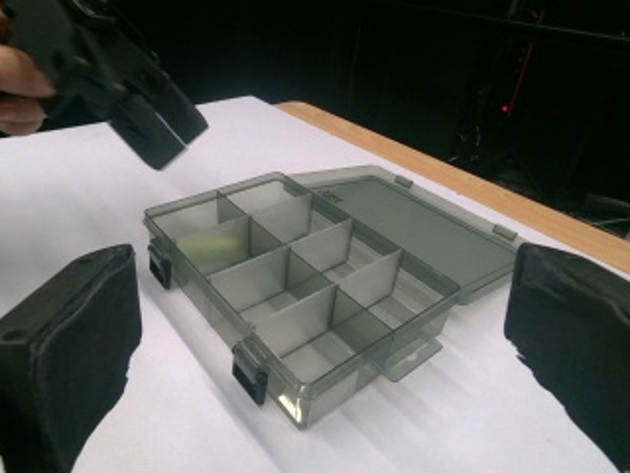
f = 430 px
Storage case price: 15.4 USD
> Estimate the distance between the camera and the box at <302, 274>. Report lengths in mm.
290
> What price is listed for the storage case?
15.4 USD
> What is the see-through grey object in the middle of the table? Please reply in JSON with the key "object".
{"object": "plastic storage box with compartments"}
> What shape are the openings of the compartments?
They are roughly rectangular.
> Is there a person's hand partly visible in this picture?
Yes, at the left edge.
